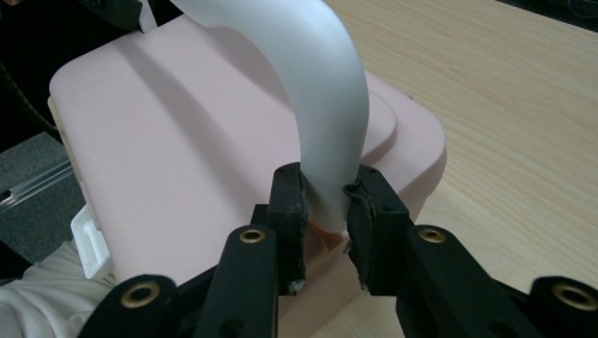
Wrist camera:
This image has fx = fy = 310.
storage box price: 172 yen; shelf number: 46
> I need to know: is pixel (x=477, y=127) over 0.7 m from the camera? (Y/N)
N
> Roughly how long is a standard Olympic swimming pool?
A standard Olympic swimming pool is 50 metres long.
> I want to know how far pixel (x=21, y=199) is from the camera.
Looks like 1.171 m.
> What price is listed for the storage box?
The listed price of the storage box is 172 yen.
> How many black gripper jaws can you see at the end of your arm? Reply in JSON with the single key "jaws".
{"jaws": 2}
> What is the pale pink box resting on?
The pale pink box is resting on a table with a light wood-grain top.
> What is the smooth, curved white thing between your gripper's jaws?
It looks like a curved white plastic handle.
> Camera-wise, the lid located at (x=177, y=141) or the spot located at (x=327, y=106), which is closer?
Should be the spot located at (x=327, y=106).
